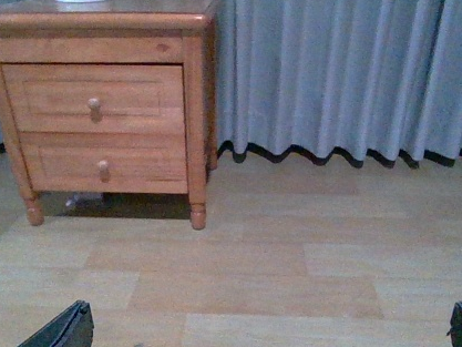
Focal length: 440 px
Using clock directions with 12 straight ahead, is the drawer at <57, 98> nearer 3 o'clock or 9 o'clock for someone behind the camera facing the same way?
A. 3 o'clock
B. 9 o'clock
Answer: B. 9 o'clock
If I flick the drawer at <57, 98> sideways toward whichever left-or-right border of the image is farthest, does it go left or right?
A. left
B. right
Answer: B. right
